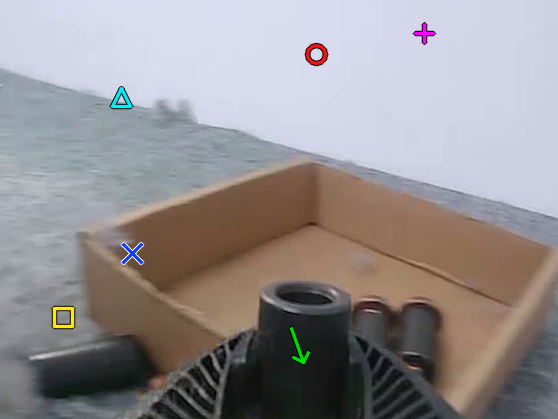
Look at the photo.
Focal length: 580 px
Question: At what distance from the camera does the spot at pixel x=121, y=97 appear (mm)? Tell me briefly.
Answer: Looks like 555 mm.

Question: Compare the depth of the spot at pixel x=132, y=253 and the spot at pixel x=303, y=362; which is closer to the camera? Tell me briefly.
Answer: The spot at pixel x=303, y=362 is closer.

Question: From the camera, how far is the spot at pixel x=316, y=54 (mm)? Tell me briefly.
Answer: About 450 mm from the camera.

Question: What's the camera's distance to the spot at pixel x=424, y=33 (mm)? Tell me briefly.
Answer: 406 mm or so.

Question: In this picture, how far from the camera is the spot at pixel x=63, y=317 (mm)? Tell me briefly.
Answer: I'd say 250 mm.

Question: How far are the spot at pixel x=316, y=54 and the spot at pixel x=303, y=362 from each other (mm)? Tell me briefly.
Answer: 373 mm or so.

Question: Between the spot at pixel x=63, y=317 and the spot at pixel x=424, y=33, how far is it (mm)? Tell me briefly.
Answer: They're about 300 mm apart.

